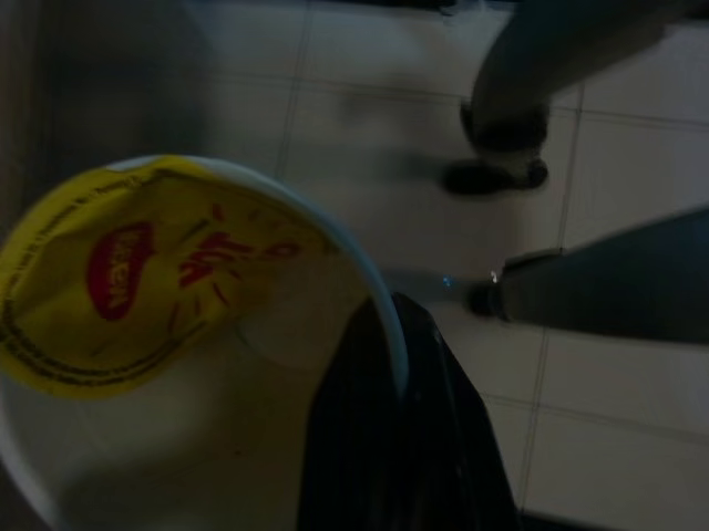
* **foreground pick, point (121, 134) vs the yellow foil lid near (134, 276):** the yellow foil lid near (134, 276)
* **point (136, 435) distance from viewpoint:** 0.10 m
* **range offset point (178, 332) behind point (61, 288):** 0.04 m
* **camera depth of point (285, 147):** 0.77 m
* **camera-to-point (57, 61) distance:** 0.87 m
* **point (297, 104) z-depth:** 0.77 m
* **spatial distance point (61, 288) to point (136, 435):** 0.05 m
